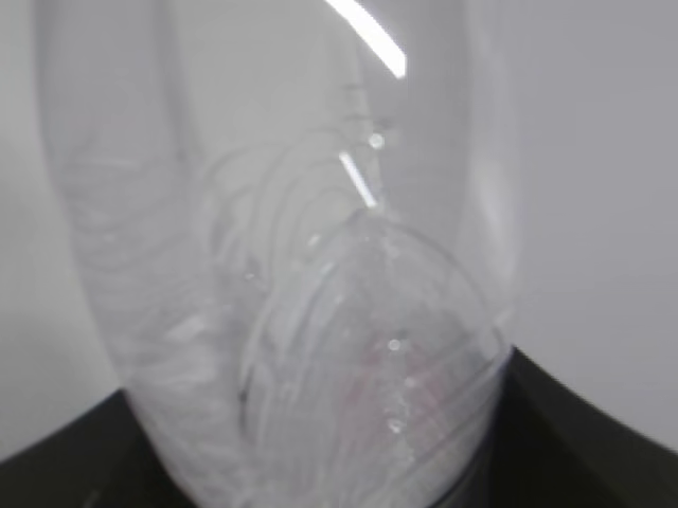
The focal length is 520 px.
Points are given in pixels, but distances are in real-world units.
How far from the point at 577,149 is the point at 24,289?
0.298m

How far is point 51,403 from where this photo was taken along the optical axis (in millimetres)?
242

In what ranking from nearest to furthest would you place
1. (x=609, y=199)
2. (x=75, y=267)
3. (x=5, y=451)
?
(x=5, y=451) < (x=75, y=267) < (x=609, y=199)

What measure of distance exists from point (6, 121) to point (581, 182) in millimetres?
296

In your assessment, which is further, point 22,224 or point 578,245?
point 578,245

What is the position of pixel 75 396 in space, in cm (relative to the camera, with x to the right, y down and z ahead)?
(-13.0, 7.9, 25.6)

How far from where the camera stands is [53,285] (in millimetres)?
243

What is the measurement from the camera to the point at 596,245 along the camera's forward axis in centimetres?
30.8

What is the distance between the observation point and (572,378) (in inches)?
12.24

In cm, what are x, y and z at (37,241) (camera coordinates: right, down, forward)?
(-13.6, 0.3, 23.4)

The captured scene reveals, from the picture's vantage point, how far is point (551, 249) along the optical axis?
0.310 m

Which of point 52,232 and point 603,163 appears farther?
point 603,163

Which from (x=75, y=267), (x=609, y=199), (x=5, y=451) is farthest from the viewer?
(x=609, y=199)

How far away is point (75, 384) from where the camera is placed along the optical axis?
10.08 inches

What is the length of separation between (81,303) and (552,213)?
26.3 cm

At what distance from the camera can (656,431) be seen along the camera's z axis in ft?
1.005

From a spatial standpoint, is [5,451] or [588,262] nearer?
[5,451]

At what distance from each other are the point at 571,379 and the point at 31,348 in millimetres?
287

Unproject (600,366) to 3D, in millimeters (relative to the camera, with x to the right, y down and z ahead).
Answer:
(153, 78, 310)

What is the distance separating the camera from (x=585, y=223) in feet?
1.013

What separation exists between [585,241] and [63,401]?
0.958 feet

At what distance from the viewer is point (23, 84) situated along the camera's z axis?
0.226 meters

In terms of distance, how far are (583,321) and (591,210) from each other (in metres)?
0.066
